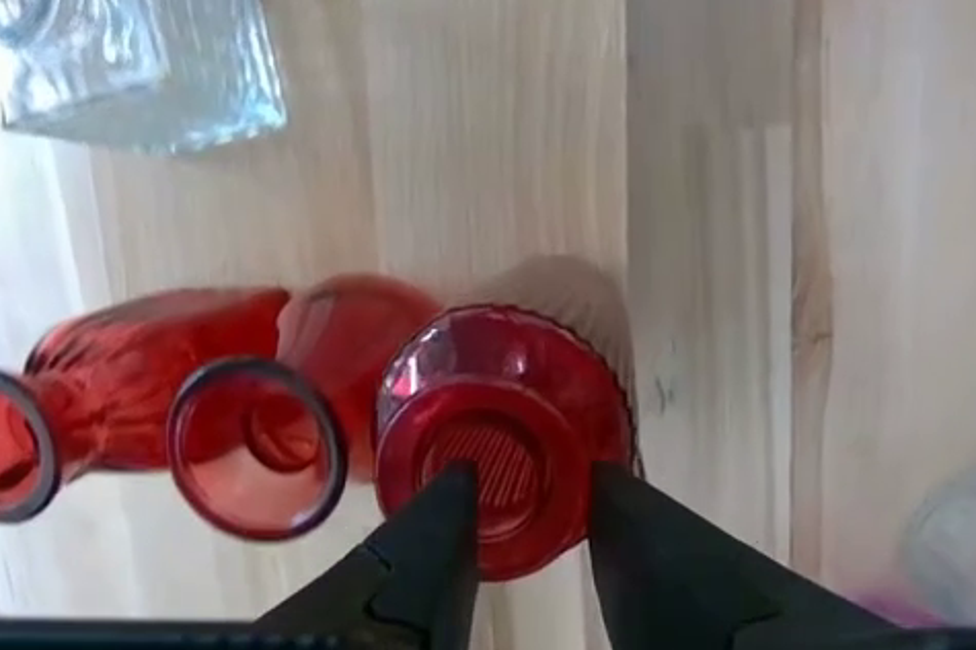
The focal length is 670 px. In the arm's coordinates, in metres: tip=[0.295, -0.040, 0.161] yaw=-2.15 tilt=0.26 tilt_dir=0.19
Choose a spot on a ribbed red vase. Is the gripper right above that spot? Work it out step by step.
Ribbed red vase: pixel (506, 387)
Going straight down, the gripper lands at: (544, 484)
Offset right in the picture ~ -0.006 m
Offset up in the picture ~ 0.016 m
Picture right, in the arm's axes = (cos(yaw), sin(yaw)) = (cos(-2.15), sin(-2.15)) = (-0.547, -0.837)
Picture up, in the arm's axes = (-sin(yaw), cos(yaw)) = (0.837, -0.547)
Move = offset right * picture right + offset up * picture up = -0.006 * (-0.547, -0.837) + 0.016 * (0.837, -0.547) = (0.017, -0.004) m
Goal = tip + move = (0.295, -0.040) + (0.017, -0.004) = (0.312, -0.044) m
Distance to move = sqrt(0.017**2 + (-0.004)**2) = 0.017 m
Lined up (within 0.02 m)? 0.017 < 0.02, so yes
